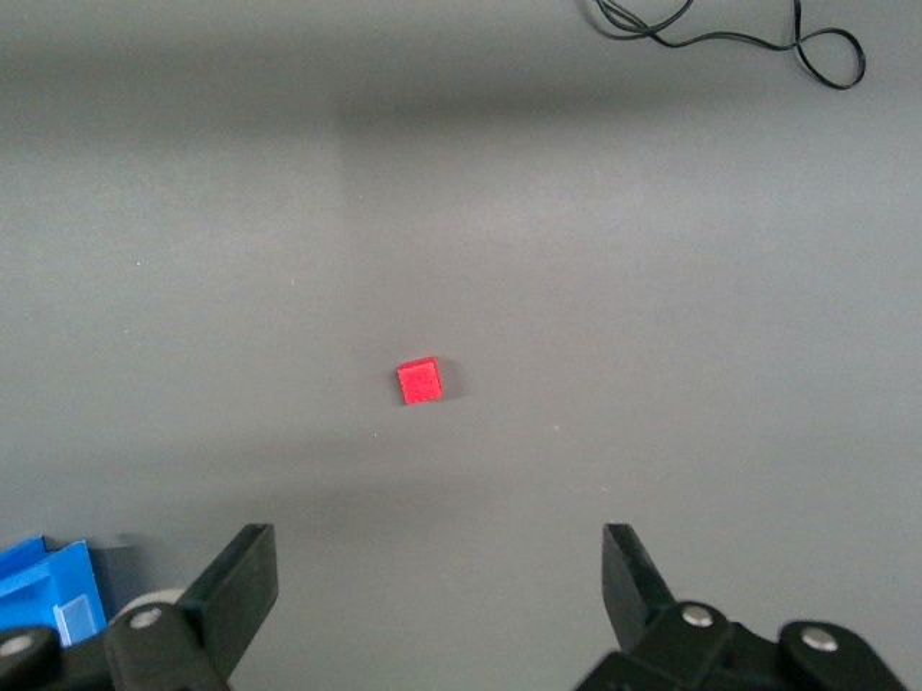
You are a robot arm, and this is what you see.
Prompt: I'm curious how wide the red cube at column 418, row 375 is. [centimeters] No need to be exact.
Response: 4

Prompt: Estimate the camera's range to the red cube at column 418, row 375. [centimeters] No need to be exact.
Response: 55

